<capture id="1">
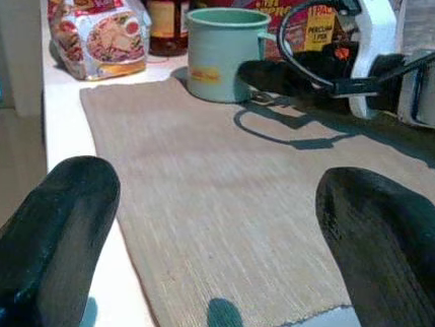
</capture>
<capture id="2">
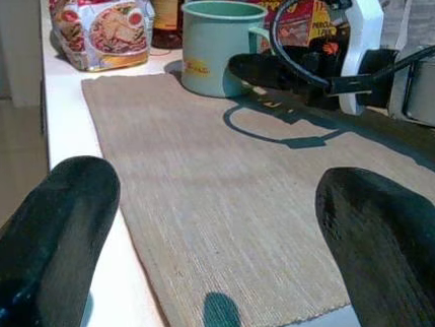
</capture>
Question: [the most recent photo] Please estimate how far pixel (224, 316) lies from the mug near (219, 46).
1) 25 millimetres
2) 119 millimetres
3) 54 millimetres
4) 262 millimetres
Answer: 4)

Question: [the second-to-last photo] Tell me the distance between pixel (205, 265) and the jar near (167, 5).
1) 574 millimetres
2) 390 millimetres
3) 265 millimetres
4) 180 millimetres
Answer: 2)

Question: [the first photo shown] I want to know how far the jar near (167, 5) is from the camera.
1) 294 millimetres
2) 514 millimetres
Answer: 2)

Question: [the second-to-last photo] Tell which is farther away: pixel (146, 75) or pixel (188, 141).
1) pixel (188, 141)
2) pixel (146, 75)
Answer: 2)

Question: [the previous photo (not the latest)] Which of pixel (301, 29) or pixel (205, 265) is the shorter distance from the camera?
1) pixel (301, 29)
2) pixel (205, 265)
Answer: 2)

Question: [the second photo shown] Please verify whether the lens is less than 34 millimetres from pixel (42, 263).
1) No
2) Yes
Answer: 1)

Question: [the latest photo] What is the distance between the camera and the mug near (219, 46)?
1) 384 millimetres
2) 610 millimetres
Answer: 1)

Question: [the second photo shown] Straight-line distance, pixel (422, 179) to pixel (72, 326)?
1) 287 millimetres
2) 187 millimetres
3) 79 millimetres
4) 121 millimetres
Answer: 1)

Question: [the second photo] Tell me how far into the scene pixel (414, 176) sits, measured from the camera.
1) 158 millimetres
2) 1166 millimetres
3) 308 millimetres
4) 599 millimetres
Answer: 3)

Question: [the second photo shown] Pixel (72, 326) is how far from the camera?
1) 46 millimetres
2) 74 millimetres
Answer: 2)

